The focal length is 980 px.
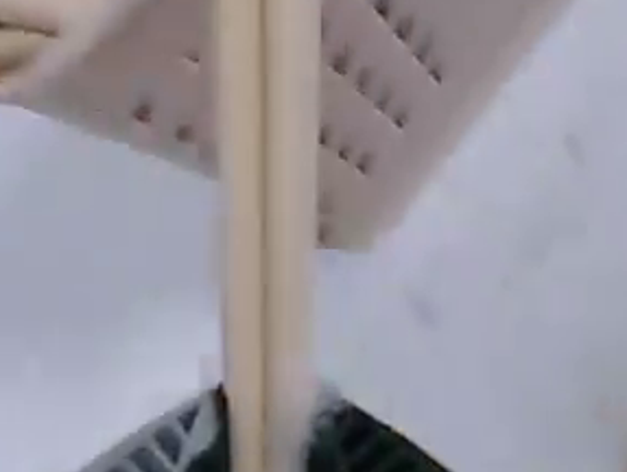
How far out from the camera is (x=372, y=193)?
28.2 centimetres

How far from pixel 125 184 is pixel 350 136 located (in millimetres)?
103

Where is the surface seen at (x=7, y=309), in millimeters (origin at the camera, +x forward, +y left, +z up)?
(343, 107, -26)

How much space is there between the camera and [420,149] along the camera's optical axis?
28.4 centimetres

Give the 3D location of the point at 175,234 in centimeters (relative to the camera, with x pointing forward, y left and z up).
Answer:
(32.1, 4.5, 0.0)

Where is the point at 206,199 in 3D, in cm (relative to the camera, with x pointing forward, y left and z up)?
(32.0, 3.5, 1.2)

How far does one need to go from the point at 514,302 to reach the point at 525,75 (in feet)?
0.213

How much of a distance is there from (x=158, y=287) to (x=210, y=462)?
20.6 cm

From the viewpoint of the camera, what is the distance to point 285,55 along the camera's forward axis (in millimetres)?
111

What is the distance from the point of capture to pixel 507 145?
0.927 ft

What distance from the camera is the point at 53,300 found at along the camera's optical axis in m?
0.335

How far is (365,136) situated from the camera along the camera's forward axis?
26.3 cm

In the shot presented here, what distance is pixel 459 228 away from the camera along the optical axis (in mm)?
285

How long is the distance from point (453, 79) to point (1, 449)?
19.5 cm

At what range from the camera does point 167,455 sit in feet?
0.376

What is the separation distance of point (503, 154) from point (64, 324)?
0.156 meters

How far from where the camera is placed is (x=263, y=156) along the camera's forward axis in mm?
116

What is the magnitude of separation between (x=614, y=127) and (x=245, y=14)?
0.609ft
